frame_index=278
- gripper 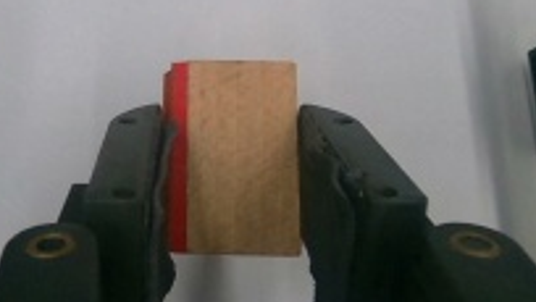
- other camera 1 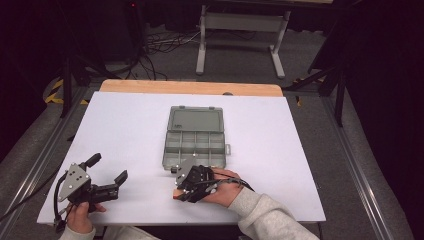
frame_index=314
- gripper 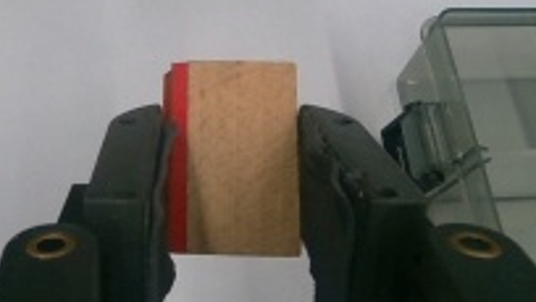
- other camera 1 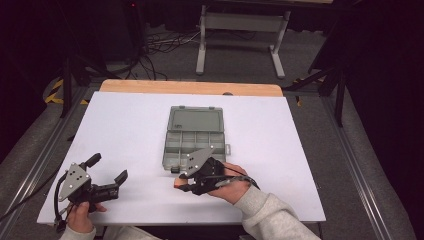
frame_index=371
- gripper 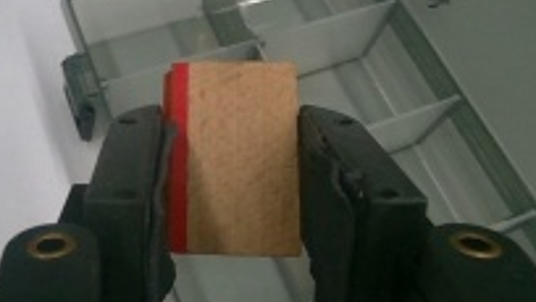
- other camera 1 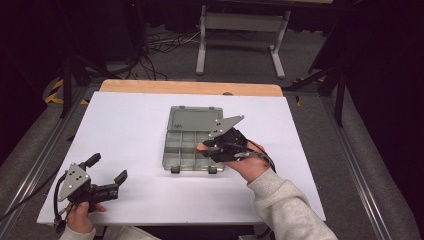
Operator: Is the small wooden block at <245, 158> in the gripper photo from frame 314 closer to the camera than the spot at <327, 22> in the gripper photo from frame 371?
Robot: Yes
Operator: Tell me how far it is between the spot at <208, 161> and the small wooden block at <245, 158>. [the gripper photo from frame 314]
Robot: 0.006 meters
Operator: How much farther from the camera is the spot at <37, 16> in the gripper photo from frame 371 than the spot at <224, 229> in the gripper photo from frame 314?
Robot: 0.167 meters
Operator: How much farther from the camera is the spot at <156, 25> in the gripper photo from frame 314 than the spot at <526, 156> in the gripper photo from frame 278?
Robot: 0.064 meters
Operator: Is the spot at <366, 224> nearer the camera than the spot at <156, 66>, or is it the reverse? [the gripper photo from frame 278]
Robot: The spot at <366, 224>
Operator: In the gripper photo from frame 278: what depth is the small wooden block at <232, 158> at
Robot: 0.087 meters
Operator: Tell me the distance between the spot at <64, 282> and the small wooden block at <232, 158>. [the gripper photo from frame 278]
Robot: 0.034 meters
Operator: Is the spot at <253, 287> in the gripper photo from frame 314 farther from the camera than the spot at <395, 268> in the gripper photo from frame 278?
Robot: Yes
